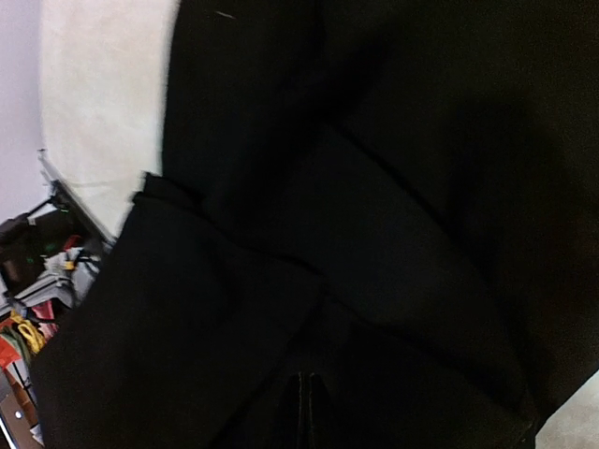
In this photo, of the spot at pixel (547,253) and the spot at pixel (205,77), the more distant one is the spot at pixel (205,77).
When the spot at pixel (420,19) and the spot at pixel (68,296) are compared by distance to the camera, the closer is the spot at pixel (420,19).
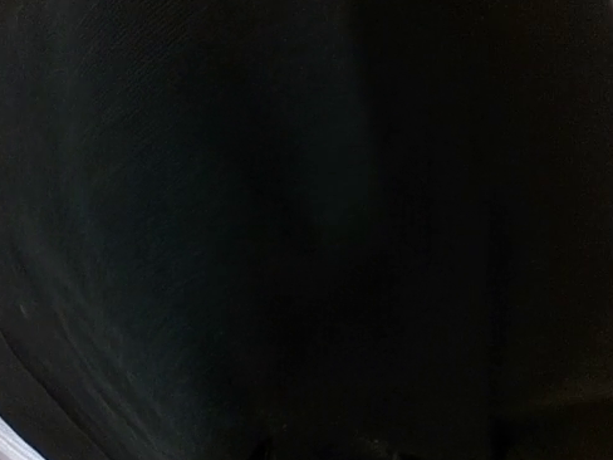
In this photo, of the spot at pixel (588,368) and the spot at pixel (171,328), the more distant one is the spot at pixel (171,328).
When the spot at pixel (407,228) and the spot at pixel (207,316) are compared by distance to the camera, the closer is the spot at pixel (407,228).
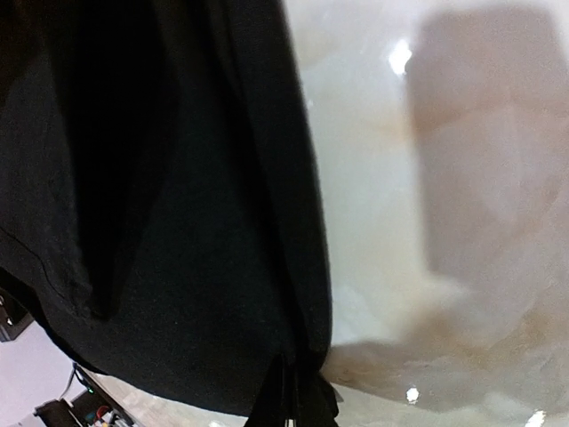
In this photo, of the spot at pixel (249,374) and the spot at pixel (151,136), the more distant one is the spot at pixel (249,374).
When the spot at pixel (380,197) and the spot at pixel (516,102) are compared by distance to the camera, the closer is the spot at pixel (516,102).
